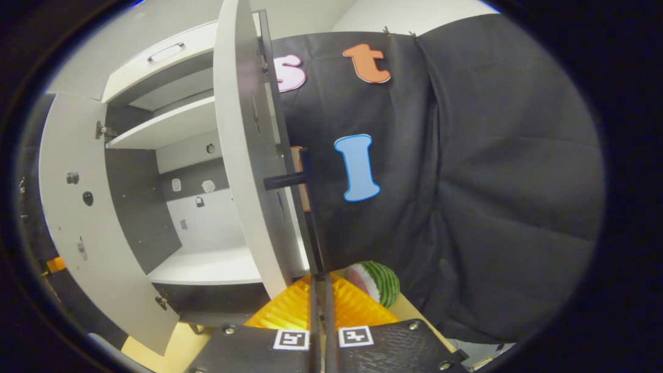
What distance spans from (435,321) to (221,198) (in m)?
1.271

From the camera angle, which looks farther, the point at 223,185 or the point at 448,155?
the point at 448,155

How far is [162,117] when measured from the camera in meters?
0.252

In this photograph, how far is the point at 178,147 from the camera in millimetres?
464

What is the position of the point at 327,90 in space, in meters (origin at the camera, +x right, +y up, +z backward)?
(-0.006, 0.447, -0.715)

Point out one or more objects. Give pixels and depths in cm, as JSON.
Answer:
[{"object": "striped green ball", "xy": [377, 282], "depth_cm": 52.6}]

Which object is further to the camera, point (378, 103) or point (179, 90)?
point (378, 103)

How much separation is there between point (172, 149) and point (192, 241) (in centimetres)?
35.9

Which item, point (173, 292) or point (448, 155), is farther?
point (448, 155)

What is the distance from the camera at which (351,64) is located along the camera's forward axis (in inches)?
27.76

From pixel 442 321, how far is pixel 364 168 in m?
1.047

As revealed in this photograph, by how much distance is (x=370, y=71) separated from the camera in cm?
71.1

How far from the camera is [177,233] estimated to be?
0.502m

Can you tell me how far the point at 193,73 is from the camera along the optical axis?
29.7 cm

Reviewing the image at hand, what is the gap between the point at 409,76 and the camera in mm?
698

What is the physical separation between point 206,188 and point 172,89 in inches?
14.31

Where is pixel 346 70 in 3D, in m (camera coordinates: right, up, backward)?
(0.079, 0.570, -0.707)

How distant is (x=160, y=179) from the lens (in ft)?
1.492
